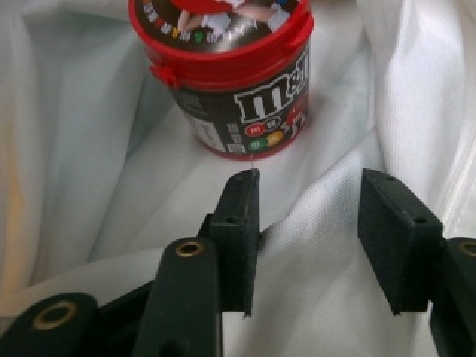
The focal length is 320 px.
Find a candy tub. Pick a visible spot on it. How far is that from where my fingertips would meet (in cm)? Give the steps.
Where the fingertips would meet: pixel (304, 200), depth ≈ 11.4 cm
Candy tub: pixel (229, 70), depth ≈ 10.5 cm
Forward = object depth - fingertip depth = 10.5 - 11.4 = -0.9 cm
Right of the fingertips ≈ -2.5 cm
Down from the fingertips ≈ -4.3 cm
Total distance = √(forward² + right² + down²) = √((-0.9)² + (-2.5)² + (-4.3)²) = 5.1 cm
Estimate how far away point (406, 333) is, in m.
0.095
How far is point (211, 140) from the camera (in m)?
0.151
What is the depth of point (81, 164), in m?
0.146
